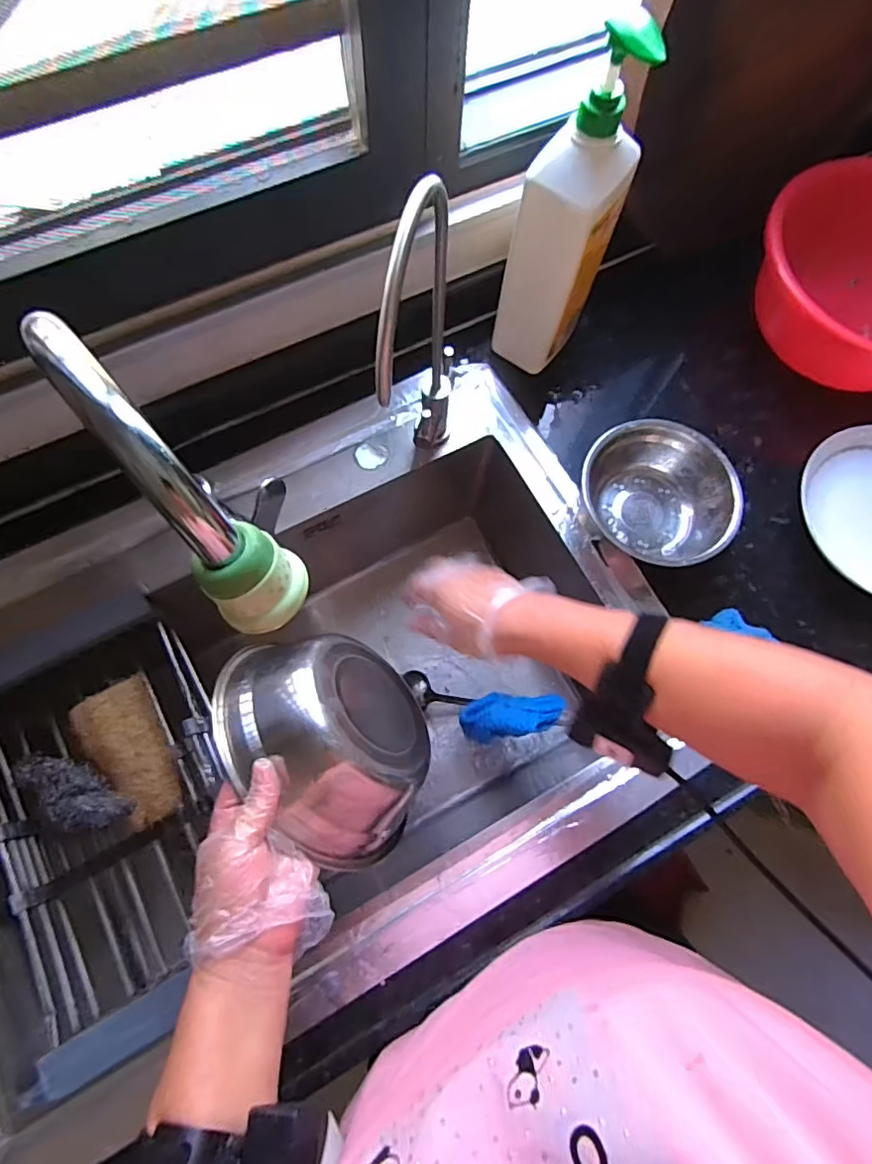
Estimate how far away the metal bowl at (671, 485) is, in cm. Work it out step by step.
Edges: (580, 493), (743, 493)
True span ≈ 17.0 cm
Span in the image = 743 − 580 = 163 px
Focal length ≈ 560 px
Depth = focal length × true span ÷ span in the image = 560 × 17.0 ÷ 163 = 58.4 cm
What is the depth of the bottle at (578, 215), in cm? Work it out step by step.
Edges: (642, 9), (509, 364)
True span ≈ 35.1 cm
Span in the image = √((642 − 509)² + (364 − 9)²) = 379 px
Depth = focal length × true span ÷ span in the image = 560 × 35.1 ÷ 379 = 51.9 cm
